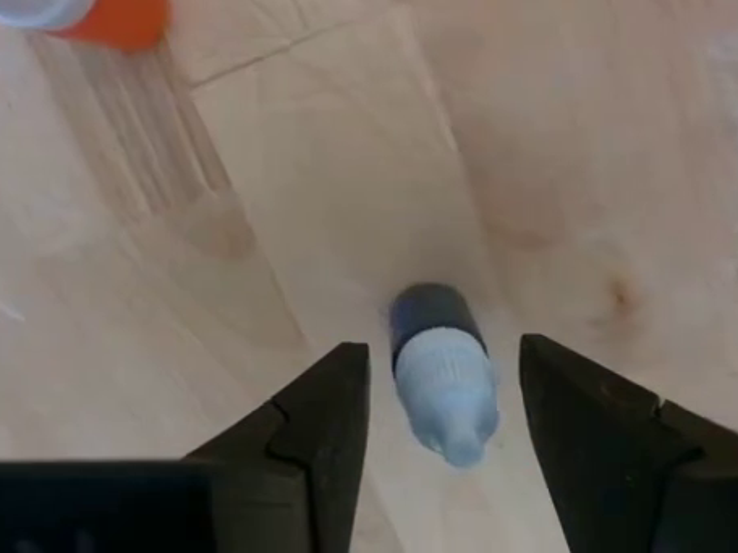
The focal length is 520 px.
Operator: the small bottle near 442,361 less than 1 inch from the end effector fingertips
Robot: Yes.
